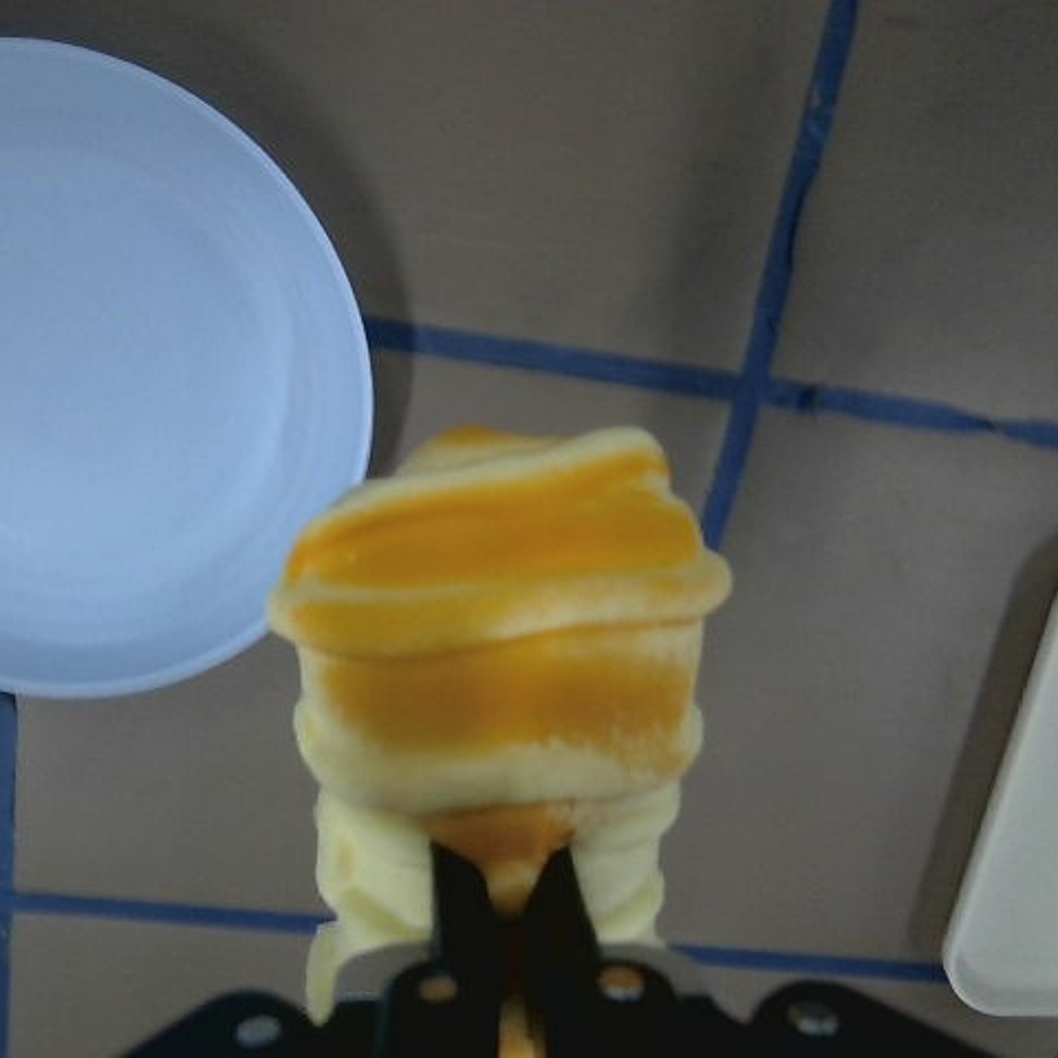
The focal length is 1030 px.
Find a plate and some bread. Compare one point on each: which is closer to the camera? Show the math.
Plate: at (45, 362), depth: about 32.9 cm
Bread: at (494, 607), depth: about 13.4 cm
Comparison: 13.4 < 32.9
Closer: bread
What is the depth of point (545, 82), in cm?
31.7
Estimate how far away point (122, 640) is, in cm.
35.4
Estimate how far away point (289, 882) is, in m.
0.408
